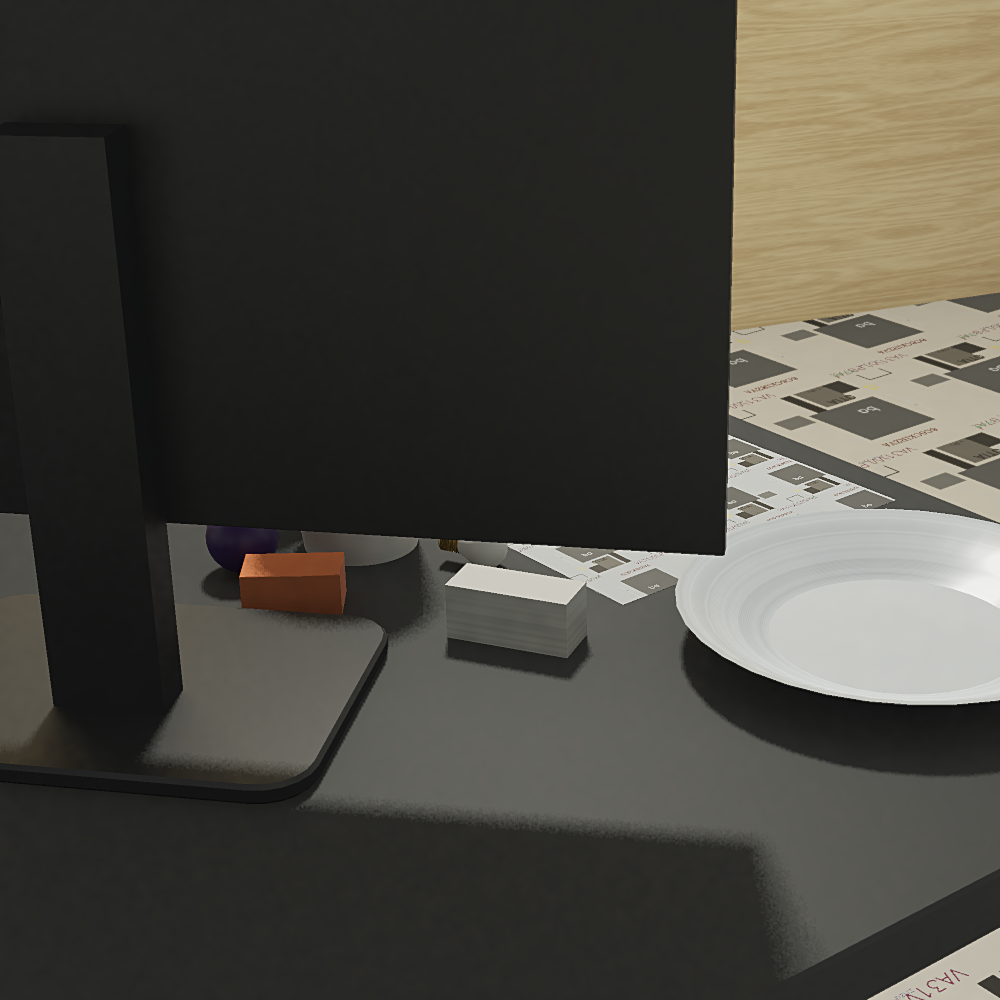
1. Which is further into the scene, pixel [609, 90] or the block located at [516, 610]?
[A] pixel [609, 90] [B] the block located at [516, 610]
B
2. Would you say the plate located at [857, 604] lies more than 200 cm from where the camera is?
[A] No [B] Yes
A
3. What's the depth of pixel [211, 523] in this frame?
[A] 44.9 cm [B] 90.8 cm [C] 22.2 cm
B
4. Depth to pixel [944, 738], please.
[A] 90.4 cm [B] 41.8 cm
A
